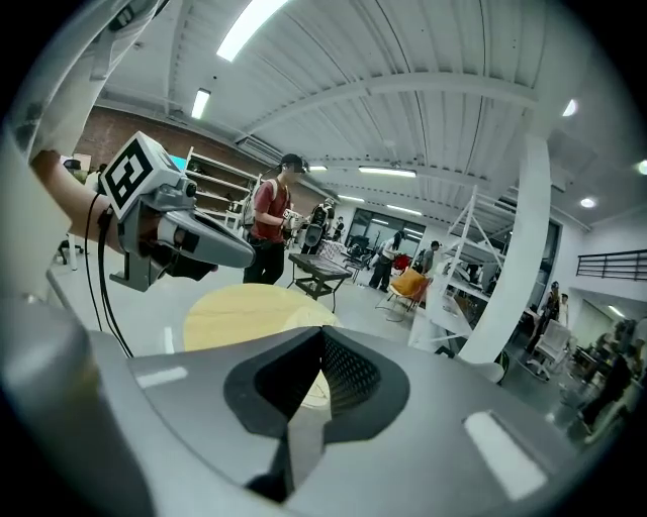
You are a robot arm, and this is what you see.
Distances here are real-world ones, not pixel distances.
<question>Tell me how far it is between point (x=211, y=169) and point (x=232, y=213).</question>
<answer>58.9 in</answer>
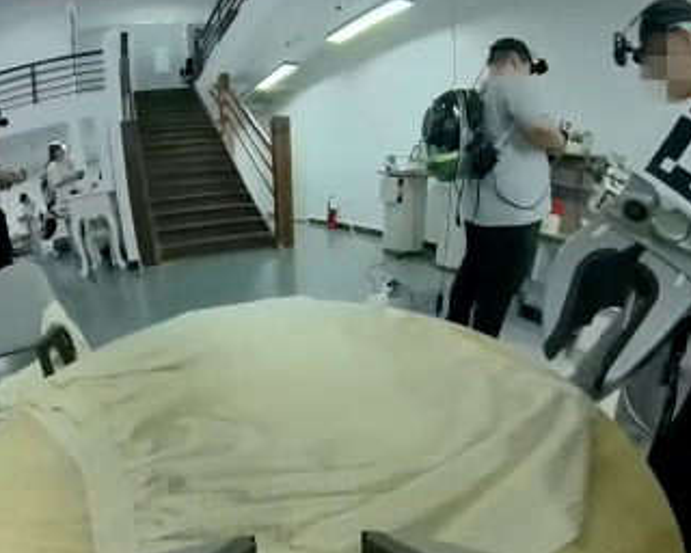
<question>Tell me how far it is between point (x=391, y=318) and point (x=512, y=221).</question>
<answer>34.0 in</answer>
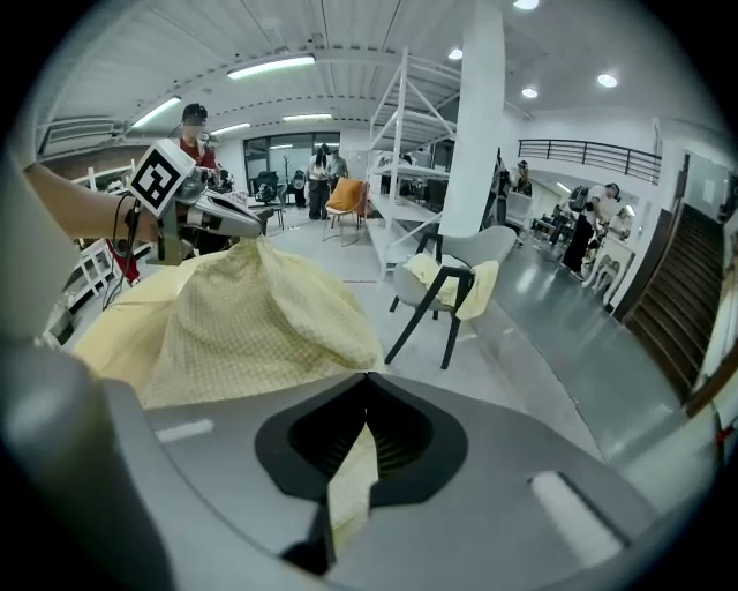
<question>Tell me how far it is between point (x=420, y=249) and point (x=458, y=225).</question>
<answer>20.4 in</answer>
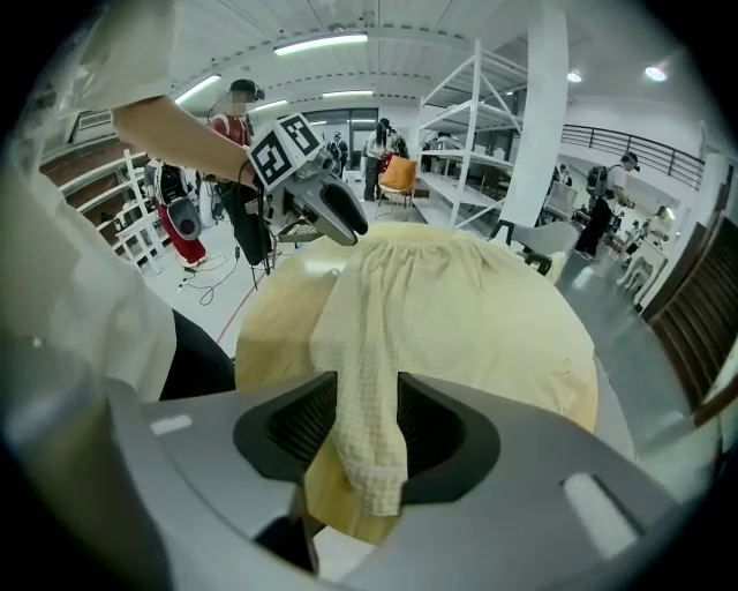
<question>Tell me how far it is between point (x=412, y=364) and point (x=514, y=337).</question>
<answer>6.2 in</answer>
